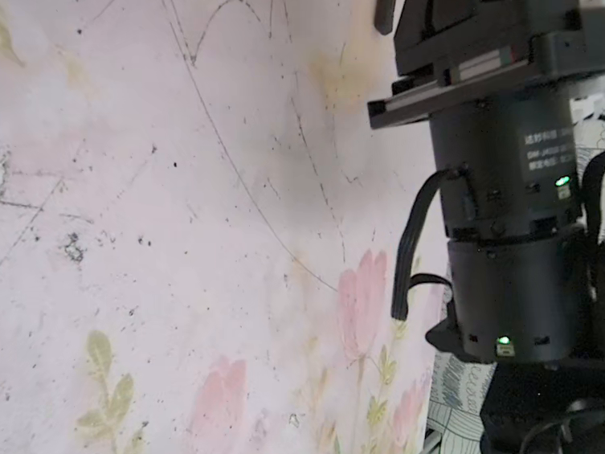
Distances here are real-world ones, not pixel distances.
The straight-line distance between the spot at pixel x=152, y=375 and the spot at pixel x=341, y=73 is 25 centimeters.
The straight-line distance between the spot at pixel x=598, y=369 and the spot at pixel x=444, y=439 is 61 centimeters.
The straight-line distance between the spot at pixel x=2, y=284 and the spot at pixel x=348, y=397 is 36 centimeters.
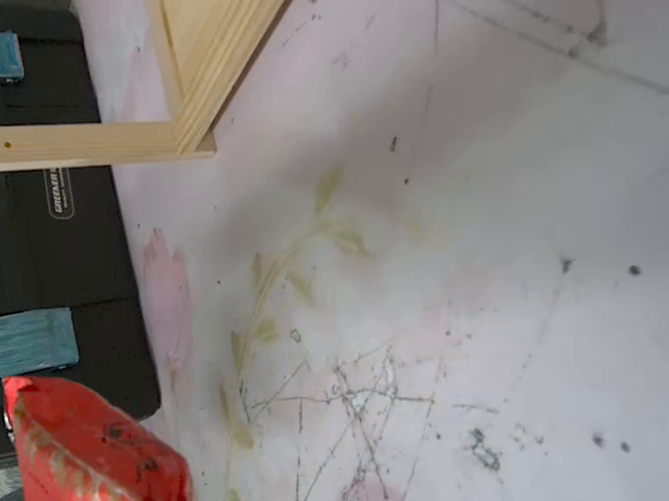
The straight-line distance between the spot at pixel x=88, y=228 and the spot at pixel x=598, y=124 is 42 centimeters.
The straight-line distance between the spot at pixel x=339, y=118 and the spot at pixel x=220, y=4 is 8 centimeters.
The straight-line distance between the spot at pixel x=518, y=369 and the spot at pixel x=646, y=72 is 8 centimeters.
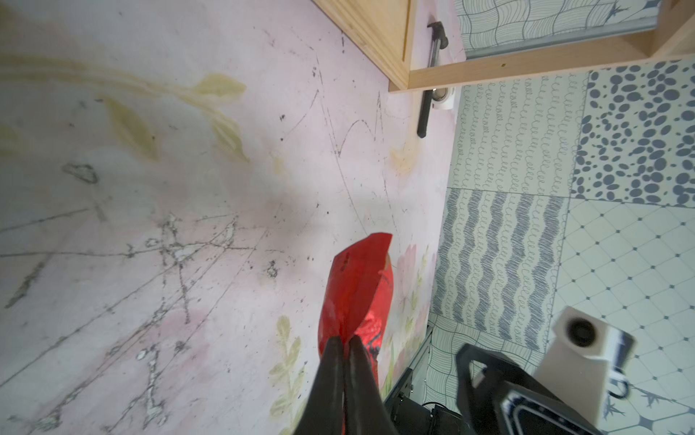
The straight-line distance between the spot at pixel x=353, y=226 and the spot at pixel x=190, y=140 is 18 centimeters.
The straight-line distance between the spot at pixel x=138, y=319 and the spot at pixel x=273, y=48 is 16 centimeters.
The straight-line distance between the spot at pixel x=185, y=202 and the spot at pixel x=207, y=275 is 4 centimeters.
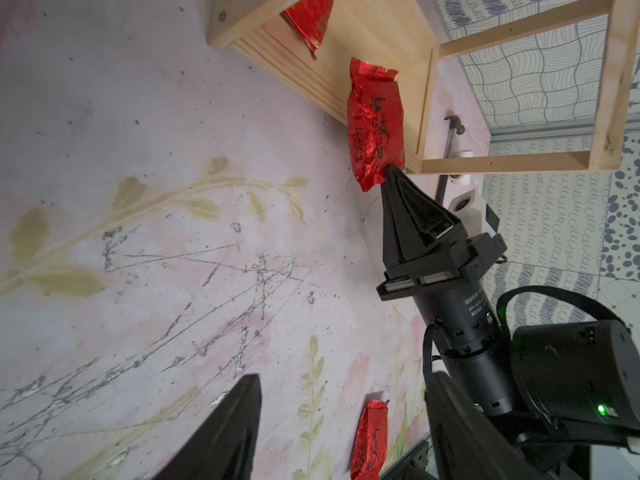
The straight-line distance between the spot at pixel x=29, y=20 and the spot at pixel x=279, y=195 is 16 centimeters.
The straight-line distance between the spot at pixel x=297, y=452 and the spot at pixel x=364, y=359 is 13 centimeters.
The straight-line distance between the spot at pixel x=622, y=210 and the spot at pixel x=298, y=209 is 77 centimeters.
